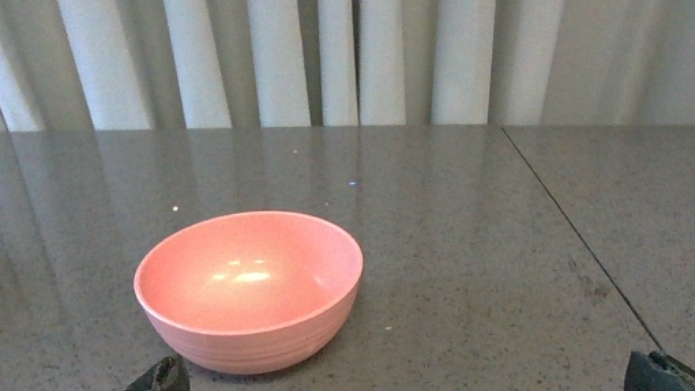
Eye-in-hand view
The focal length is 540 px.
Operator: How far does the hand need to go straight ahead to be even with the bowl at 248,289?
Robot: 0.250 m
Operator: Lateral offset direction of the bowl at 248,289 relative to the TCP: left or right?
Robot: Left
